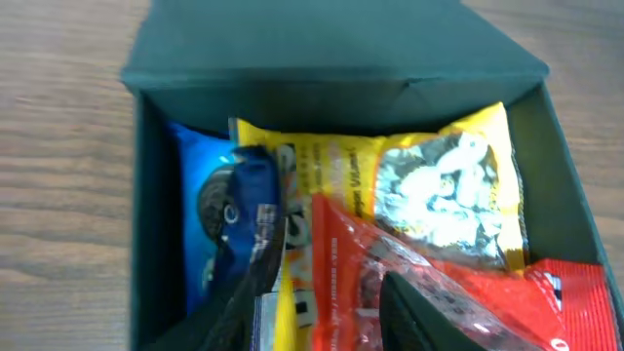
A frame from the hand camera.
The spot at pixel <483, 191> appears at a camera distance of 6 in.
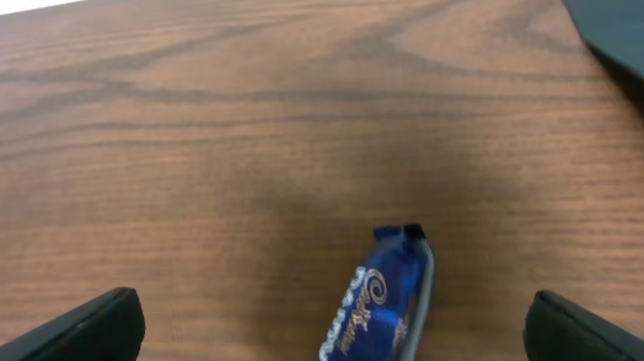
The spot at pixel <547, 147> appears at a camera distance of 8 in.
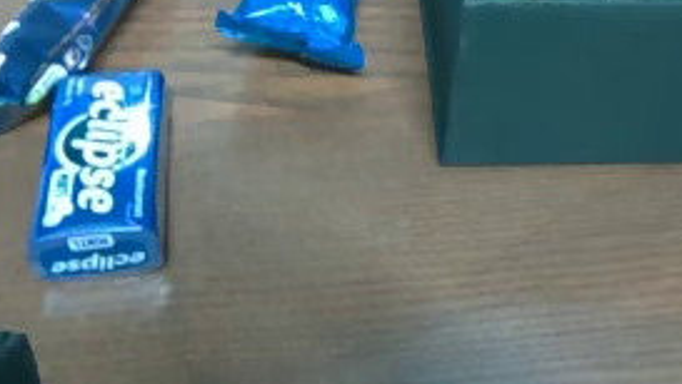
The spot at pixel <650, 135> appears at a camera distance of 11 in.
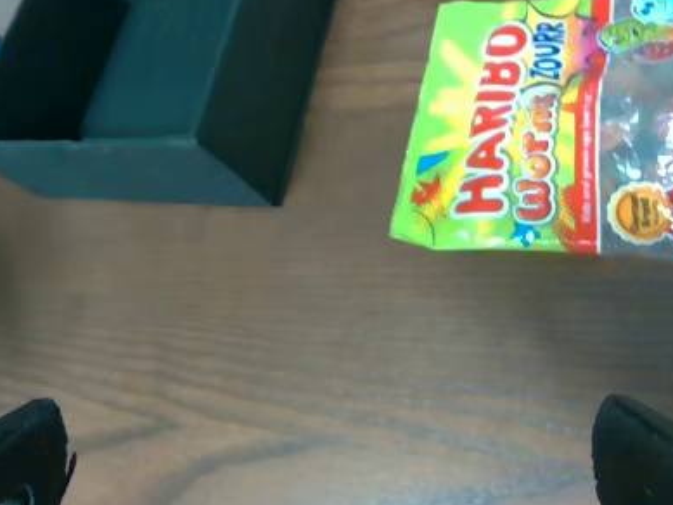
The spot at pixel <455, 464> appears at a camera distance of 9 in.
